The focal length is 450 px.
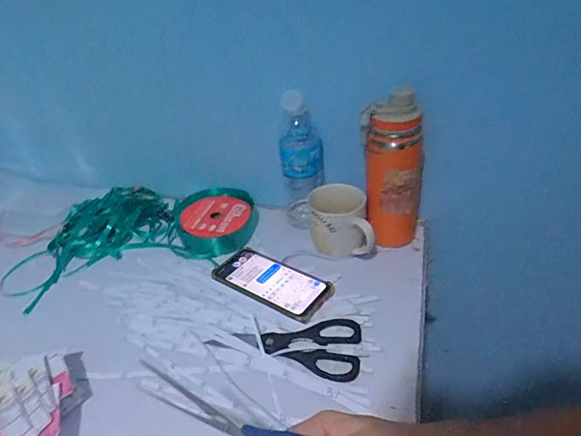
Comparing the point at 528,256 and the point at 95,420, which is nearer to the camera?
the point at 95,420

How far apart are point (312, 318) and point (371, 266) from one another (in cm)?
13.8

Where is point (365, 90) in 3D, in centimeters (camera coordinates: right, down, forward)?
(9.6, -16.5, 57.8)

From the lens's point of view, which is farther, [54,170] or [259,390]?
[54,170]

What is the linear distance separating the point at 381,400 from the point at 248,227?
0.37 m

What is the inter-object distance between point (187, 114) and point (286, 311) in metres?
0.38

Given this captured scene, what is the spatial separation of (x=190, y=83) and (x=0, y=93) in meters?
0.42

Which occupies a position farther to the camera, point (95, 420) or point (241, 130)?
point (241, 130)

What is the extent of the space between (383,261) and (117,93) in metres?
0.53

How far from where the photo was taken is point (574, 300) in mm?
710

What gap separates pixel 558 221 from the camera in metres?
0.68

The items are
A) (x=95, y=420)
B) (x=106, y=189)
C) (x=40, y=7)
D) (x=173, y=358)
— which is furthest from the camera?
(x=106, y=189)

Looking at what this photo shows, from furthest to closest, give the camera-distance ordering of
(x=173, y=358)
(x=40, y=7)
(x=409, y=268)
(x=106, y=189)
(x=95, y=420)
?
(x=106, y=189)
(x=40, y=7)
(x=409, y=268)
(x=173, y=358)
(x=95, y=420)

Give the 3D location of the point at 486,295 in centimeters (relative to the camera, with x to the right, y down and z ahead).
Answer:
(34.6, 13.6, 78.8)

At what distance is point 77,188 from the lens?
2.890 feet

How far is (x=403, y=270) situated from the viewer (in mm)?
652

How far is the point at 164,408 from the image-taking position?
1.631 feet

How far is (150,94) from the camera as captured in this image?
0.75 metres

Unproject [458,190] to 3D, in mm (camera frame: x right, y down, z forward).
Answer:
(257, -42, 687)

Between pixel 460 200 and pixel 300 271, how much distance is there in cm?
27.7

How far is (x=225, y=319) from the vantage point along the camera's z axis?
589 millimetres

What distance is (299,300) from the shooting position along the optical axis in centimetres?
59.6

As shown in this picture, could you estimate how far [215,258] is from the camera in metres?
0.70
